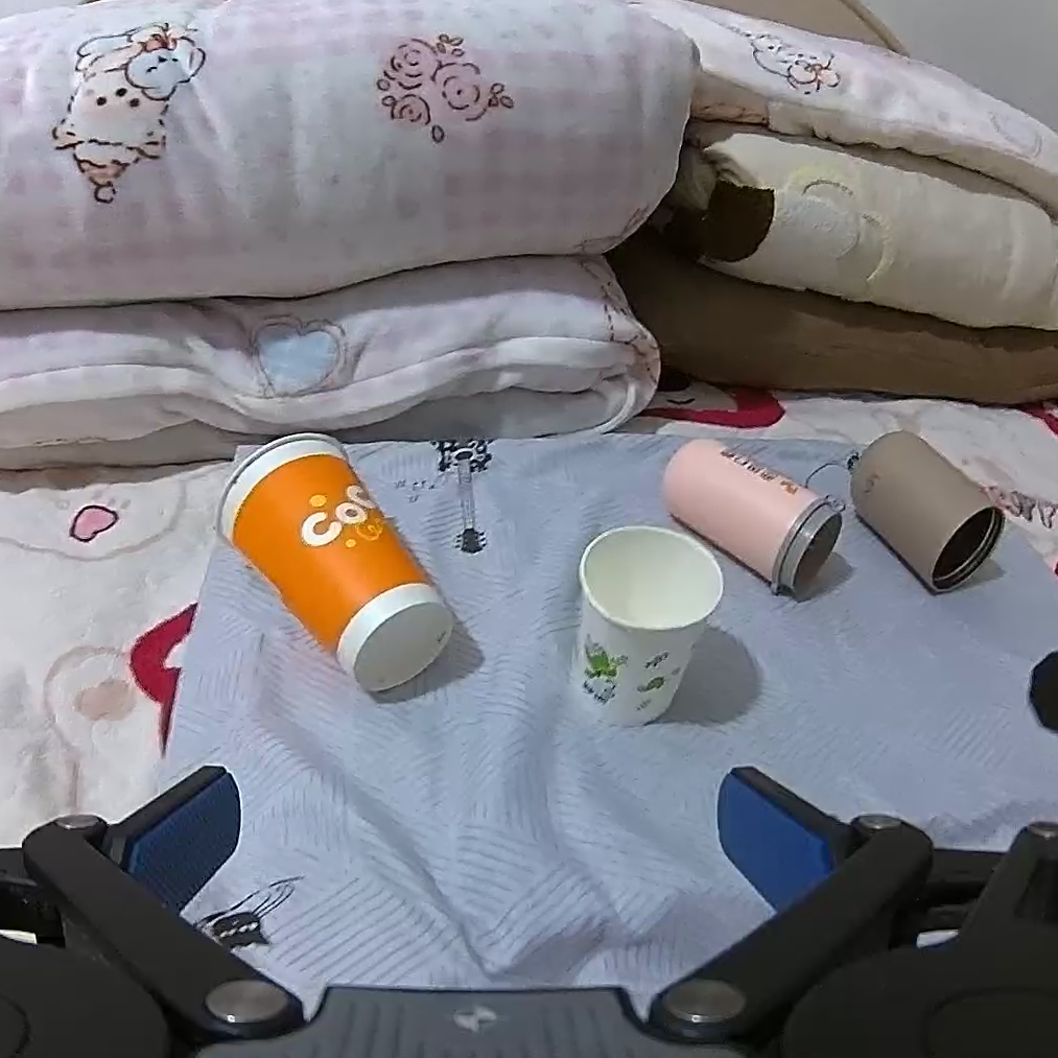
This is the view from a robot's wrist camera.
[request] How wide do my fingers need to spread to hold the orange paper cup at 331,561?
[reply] 6.8 cm
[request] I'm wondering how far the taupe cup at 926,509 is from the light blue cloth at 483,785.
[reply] 34.2 cm
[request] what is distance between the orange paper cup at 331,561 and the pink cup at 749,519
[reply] 24.8 cm
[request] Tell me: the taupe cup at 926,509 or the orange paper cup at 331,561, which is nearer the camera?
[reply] the orange paper cup
